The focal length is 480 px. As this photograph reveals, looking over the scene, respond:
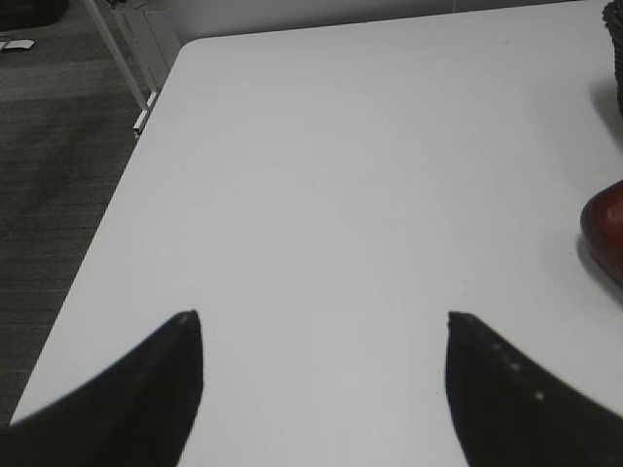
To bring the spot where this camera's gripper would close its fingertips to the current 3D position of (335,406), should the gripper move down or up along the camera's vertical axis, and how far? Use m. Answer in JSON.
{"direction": "down", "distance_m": 0.089}

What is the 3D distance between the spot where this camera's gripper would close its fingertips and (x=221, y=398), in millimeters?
233

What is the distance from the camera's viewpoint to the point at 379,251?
386 mm

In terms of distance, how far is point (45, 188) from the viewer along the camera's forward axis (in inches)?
60.96

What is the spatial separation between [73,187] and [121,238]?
1.259 m

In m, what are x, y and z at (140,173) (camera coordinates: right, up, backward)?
(-0.168, 0.043, -0.472)

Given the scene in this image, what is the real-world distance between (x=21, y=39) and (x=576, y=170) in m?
2.392

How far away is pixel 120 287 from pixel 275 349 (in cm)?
14.4

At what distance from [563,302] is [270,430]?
22.3cm

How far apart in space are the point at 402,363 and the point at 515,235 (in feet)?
0.465

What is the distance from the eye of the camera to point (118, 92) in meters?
1.809

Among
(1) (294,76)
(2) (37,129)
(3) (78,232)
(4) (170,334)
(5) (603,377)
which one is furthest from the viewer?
(2) (37,129)

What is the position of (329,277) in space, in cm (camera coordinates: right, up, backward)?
(1.4, -4.7, -37.6)

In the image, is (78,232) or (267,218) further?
(78,232)

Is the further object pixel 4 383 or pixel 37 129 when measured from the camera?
pixel 37 129

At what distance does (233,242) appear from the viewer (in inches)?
16.06

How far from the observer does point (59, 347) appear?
1.203 ft

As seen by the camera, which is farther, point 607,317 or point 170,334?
point 607,317

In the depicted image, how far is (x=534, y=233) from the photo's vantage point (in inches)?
15.01

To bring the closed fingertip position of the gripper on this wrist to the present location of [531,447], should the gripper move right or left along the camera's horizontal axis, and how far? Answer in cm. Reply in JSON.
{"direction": "right", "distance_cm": 3.2}

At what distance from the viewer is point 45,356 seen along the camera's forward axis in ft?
1.194

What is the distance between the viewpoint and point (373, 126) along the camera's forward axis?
0.477m

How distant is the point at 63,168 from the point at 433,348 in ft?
5.154

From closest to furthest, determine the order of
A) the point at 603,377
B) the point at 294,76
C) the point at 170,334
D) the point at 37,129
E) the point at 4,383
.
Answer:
the point at 170,334 < the point at 603,377 < the point at 294,76 < the point at 4,383 < the point at 37,129

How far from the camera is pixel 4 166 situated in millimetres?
1633

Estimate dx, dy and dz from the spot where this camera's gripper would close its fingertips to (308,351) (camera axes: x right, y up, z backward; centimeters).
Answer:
(-0.5, -6.0, -22.1)

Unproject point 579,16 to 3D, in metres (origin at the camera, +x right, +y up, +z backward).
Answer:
(0.307, 0.231, -0.552)
